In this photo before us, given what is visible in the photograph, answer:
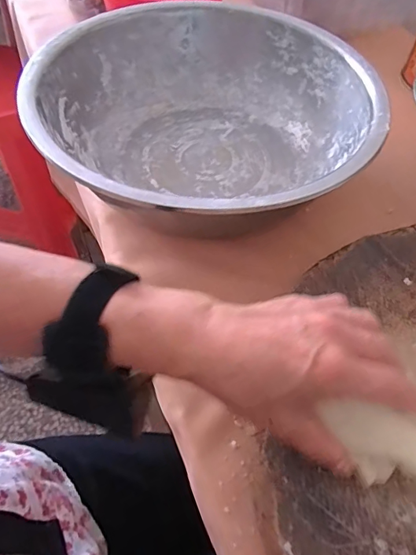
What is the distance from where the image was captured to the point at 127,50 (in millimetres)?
515

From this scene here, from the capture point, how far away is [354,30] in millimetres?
687

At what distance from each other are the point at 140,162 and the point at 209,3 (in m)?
0.219

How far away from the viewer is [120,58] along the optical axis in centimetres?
51.2

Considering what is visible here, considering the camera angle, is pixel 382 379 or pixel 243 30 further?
pixel 243 30

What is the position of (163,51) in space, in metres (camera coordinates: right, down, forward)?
(-0.056, -0.285, 0.533)

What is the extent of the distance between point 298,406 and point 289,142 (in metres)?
0.364

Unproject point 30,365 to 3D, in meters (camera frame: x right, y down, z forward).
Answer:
(-0.415, 0.201, 1.106)

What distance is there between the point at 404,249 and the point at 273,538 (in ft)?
0.812

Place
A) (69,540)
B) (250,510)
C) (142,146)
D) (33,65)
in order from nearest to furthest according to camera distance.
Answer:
1. (250,510)
2. (69,540)
3. (33,65)
4. (142,146)

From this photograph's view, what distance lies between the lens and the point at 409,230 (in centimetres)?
39.7

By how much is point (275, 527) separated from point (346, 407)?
0.080 metres

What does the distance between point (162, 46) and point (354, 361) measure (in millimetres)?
462

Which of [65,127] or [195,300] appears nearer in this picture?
[195,300]

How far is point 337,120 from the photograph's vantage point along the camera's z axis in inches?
18.69

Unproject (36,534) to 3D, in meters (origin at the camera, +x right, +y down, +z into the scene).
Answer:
(-0.118, 0.176, 0.340)

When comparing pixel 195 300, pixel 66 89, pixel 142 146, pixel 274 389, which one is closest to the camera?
pixel 274 389

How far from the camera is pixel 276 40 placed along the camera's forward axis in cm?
51.2

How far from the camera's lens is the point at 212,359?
0.245 metres

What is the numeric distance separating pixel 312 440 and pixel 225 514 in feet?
0.294

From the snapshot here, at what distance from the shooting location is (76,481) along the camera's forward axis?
49.0 centimetres

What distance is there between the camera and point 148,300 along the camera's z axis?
0.258 meters
